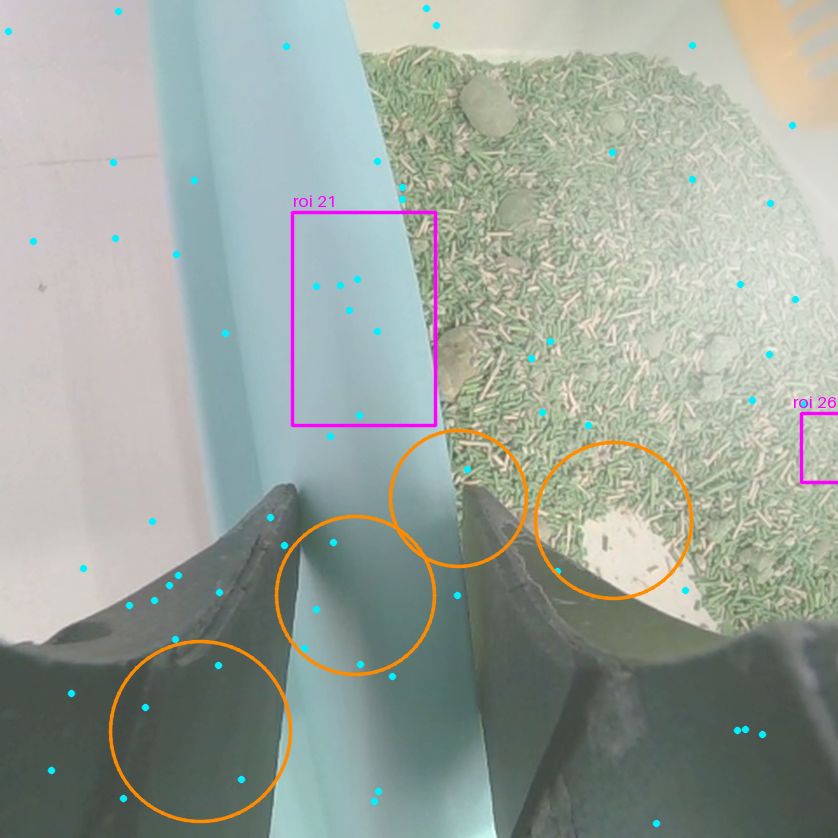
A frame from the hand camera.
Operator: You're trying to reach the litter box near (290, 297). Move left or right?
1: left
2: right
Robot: 1
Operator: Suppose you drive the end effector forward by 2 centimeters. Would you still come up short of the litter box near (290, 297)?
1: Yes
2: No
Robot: 1
